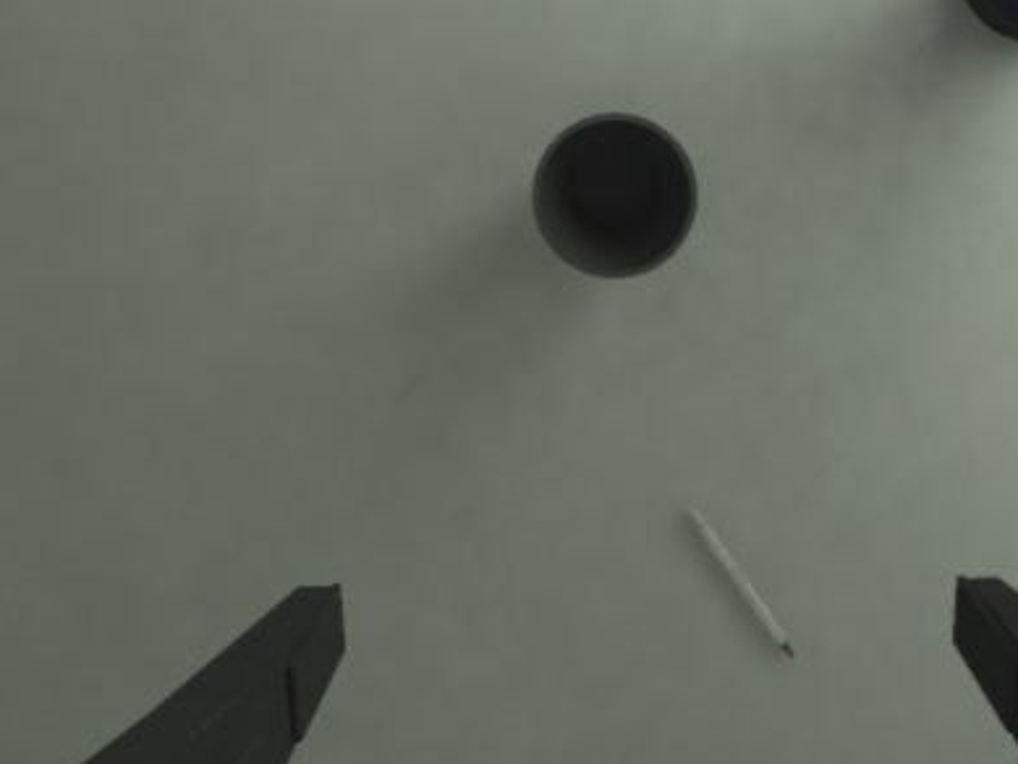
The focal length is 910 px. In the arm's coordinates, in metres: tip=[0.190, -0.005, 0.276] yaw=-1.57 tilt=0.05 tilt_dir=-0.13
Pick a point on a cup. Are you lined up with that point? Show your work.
Cup: pixel (613, 194)
Spot straight below the gripper: (619, 255)
Error right in the image ~ -0.003 m
Error up in the image ~ 0.033 m
Image right, in the arm's axes = (cos(yaw), sin(yaw)) = (cos(-1.57), sin(-1.57)) = (0.001, -1.000)
Image up, in the arm's axes = (-sin(yaw), cos(yaw)) = (1.000, 0.001)
Move = error right * image right + error up * image up = -0.003 * (0.001, -1.000) + 0.033 * (1.000, 0.001) = (0.033, 0.003) m
Target = tip + move = (0.190, -0.005) + (0.033, 0.003) = (0.223, -0.002) m
Distance to move = sqrt(0.033**2 + 0.003**2) = 0.033 m
Lined up (within 0.02 m)? 0.033 >= 0.02, so no
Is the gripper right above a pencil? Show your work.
Pencil: pixel (739, 582)
Spot straight below the gripper: (619, 255)
Error right in the image ~ 0.065 m
Error up in the image ~ -0.184 m
Image right, in the arm's axes = (cos(yaw), sin(yaw)) = (cos(-1.57), sin(-1.57)) = (0.001, -1.000)
Image up, in the arm's axes = (-sin(yaw), cos(yaw)) = (1.000, 0.001)
Move = error right * image right + error up * image up = 0.065 * (0.001, -1.000) + (-0.184) * (1.000, 0.001) = (-0.184, -0.065) m
Target = tip + move = (0.190, -0.005) + (-0.184, -0.065) = (0.006, -0.070) m
Distance to move = sqrt((-0.184)**2 + (-0.065)**2) = 0.195 m
Lined up (within 0.02 m)? 0.195 >= 0.02, so no
